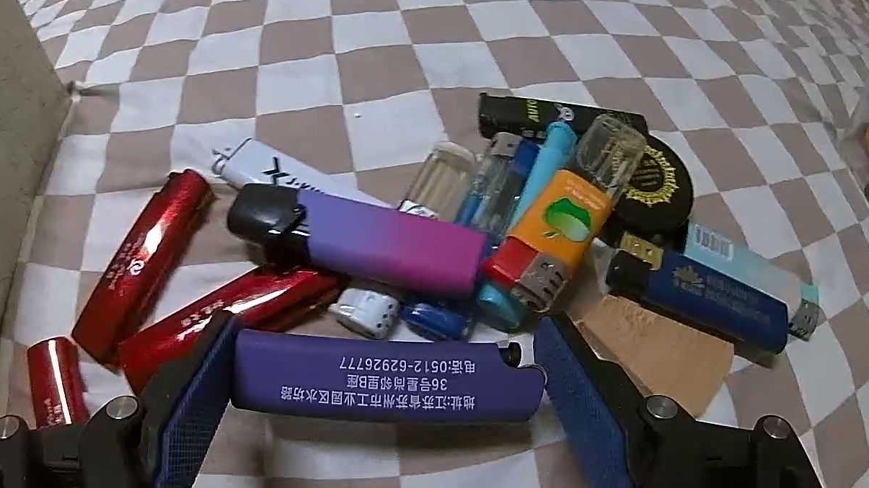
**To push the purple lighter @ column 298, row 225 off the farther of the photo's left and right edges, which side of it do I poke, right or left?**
left

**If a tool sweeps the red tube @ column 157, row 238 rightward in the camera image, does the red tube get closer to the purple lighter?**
yes

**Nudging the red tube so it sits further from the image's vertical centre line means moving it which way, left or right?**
left

